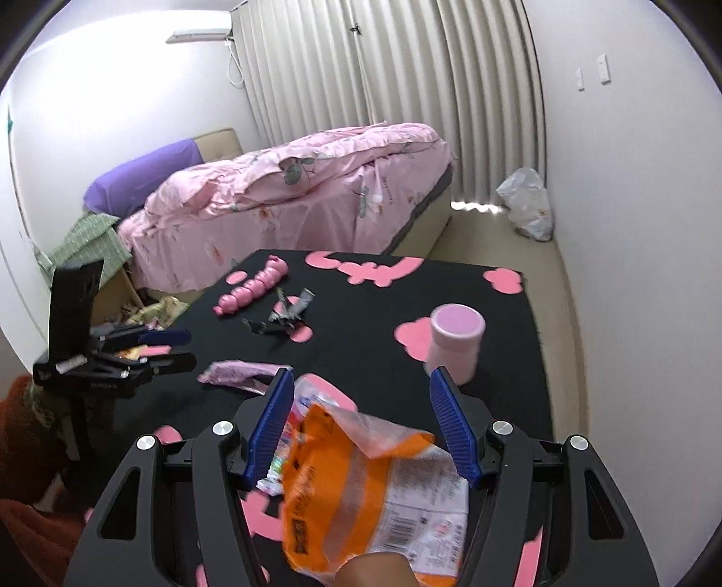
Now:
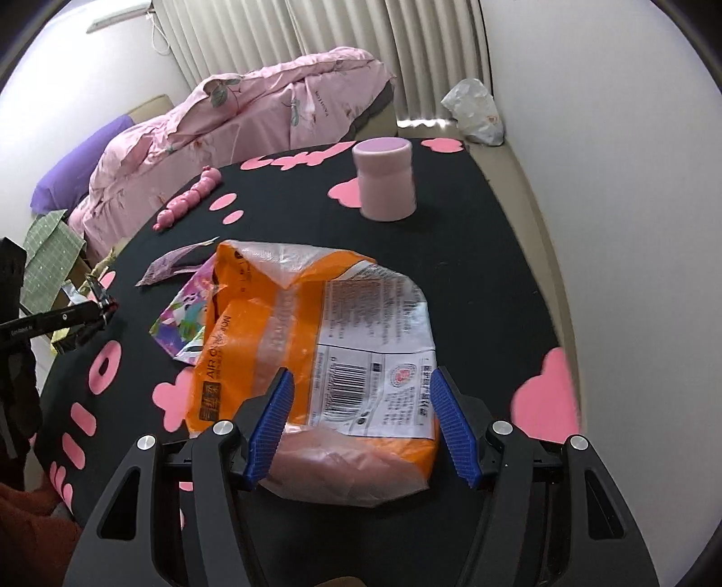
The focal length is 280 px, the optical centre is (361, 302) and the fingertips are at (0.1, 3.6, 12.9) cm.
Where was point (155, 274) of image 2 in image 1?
[221, 378]
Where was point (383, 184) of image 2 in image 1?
[450, 357]
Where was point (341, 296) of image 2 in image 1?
[406, 464]
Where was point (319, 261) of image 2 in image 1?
[400, 444]
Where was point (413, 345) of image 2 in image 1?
[452, 507]
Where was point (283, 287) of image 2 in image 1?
[367, 456]
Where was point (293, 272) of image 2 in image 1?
[380, 449]
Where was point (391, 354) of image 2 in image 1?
[436, 512]
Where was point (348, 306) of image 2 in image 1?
[410, 472]
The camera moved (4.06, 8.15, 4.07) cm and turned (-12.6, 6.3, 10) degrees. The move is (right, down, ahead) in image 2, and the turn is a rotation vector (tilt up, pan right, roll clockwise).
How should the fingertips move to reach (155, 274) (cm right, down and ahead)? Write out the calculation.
Same point in image 1: (221, 378)
Lens distortion: too large to triangulate
Estimated depth ≈ 23.2 cm
Right of the camera ≈ -21.5 cm
Down from the camera ≈ -3.0 cm
From the fingertips = (right, down, depth) − fingertips = (-21.5, -3.0, 23.2) − (0.1, 3.6, 12.9) = (-21.6, -6.6, 10.3) cm
Would the fingertips close on that exact spot? no
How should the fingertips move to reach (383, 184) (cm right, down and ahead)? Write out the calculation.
Same point in image 1: (450, 357)
Lens distortion: too large to triangulate
Estimated depth ≈ 21.7 cm
Right of the camera ≈ 1.9 cm
Down from the camera ≈ -9.8 cm
From the fingertips = (right, down, depth) − fingertips = (1.9, -9.8, 21.7) − (0.1, 3.6, 12.9) = (1.8, -13.4, 8.8) cm
Would the fingertips close on that exact spot? no
